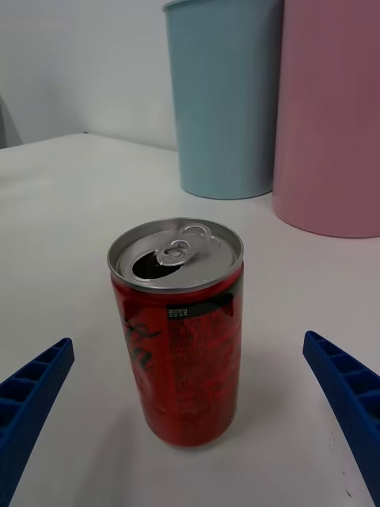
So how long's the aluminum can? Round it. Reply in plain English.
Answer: Roughly 4 inches.
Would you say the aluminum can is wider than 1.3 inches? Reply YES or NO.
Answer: YES
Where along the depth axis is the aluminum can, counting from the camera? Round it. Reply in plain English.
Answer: Roughly 4 inches from the viewpoint.
